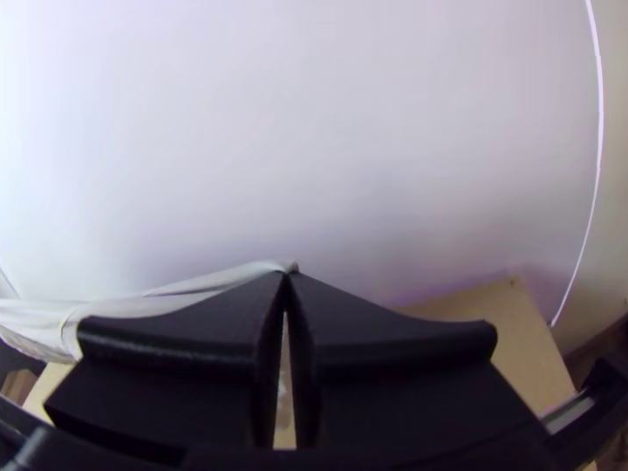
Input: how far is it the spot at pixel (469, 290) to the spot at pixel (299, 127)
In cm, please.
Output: 41.9 cm
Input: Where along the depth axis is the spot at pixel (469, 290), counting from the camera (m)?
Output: 0.506 m
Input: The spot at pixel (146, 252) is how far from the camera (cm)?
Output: 53.6 cm
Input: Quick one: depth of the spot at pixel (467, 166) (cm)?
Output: 43.5 cm
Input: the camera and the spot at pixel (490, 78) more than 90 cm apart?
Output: no
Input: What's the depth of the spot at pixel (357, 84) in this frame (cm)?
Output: 37.0 cm
